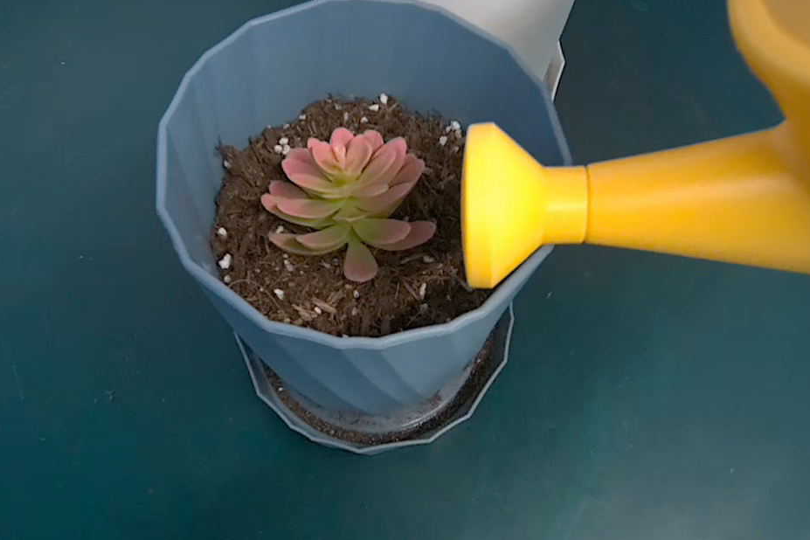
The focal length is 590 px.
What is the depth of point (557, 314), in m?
0.31
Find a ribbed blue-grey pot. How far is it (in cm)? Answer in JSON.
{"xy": [355, 48], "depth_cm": 24.0}
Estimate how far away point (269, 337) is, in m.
0.18
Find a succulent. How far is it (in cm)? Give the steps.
Pixel: (355, 175)
Edge pixels: (281, 248), (416, 157)
Size in the image = sqrt((416 - 281)^2 + (248 - 157)^2) = 163 px
True size: about 6.1 cm
Depth = focal length * true size / size in the image = 590 * 6.1 / 163 = 22.1 cm
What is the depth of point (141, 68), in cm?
36.7
